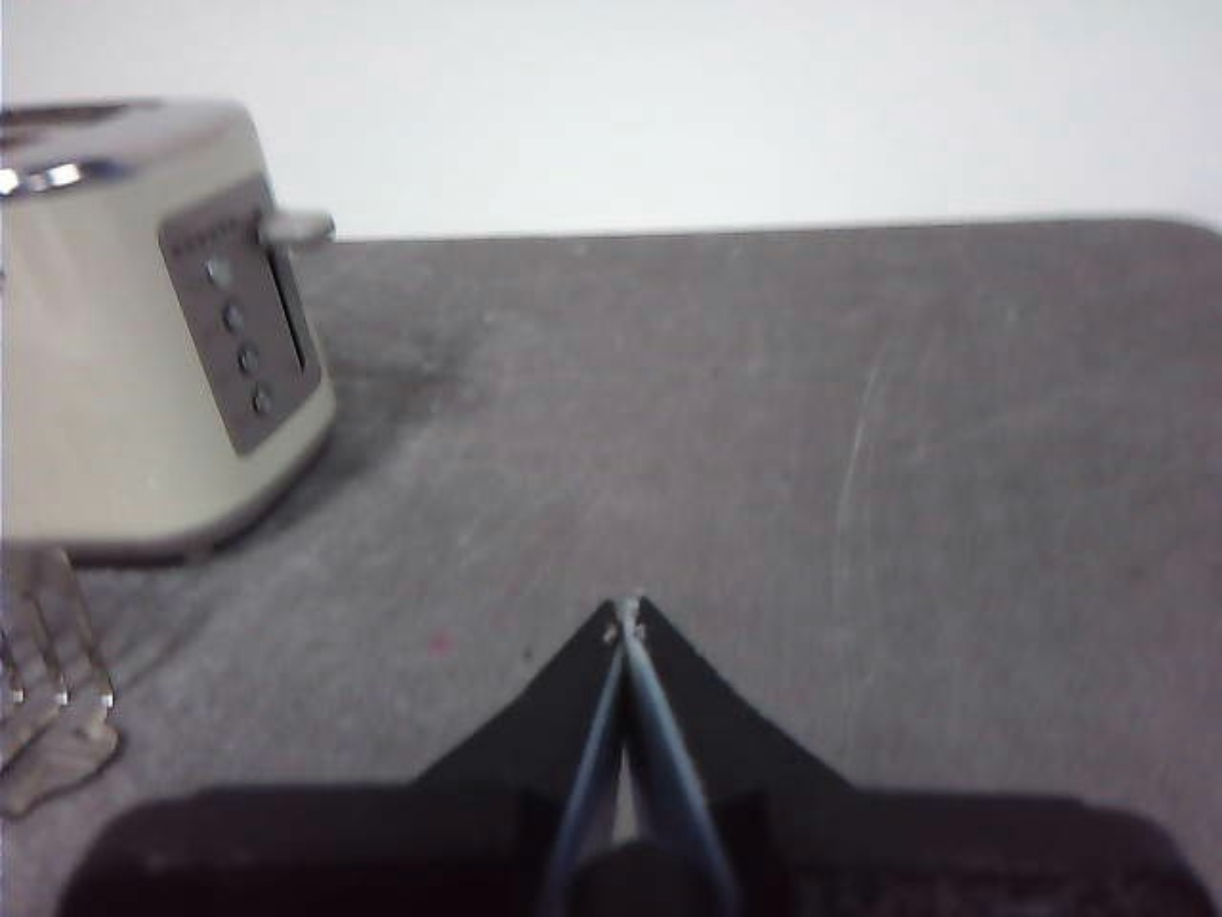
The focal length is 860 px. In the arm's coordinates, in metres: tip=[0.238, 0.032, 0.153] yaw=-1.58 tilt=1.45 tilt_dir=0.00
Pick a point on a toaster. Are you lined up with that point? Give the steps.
Toaster: pixel (144, 316)
Where the gripper would land, going straight down: below the picture
Error right in the picture ~ -0.189 m
Error up in the picture ~ 0.225 m
Picture right, in the arm's axes = (cos(yaw), sin(yaw)) = (cos(-1.58), sin(-1.58)) = (-0.009, -1.000)
Picture up, in the arm's axes = (-sin(yaw), cos(yaw)) = (1.000, -0.009)
Move = error right * picture right + error up * picture up = -0.189 * (-0.009, -1.000) + 0.225 * (1.000, -0.009) = (0.227, 0.187) m
New position = tip + move = (0.238, 0.032) + (0.227, 0.187) = (0.465, 0.219) m
Distance to move = sqrt(0.227**2 + 0.187**2) = 0.294 m
Lined up (within 0.02 m)? 0.294 >= 0.02, so no
